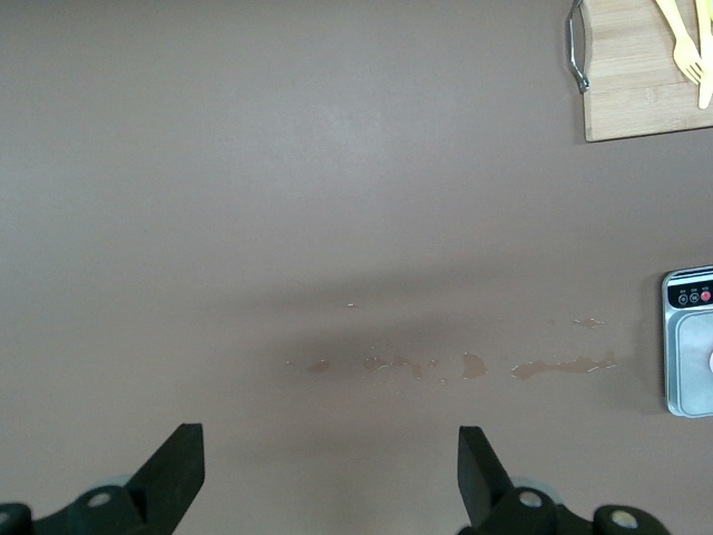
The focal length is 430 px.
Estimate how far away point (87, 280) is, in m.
0.561
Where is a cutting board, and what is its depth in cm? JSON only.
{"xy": [640, 95], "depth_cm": 51.6}
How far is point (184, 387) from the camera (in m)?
0.588
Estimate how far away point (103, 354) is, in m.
0.579
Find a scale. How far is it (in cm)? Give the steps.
Position in the image: (686, 292)
Endpoints: (687, 270), (687, 416)
Size in the image = 416 - 270 = 146 px
True size ≈ 19.3 cm
Distance = focal length × true size / size in the image = 430 × 19.3 / 146 = 56.8 cm
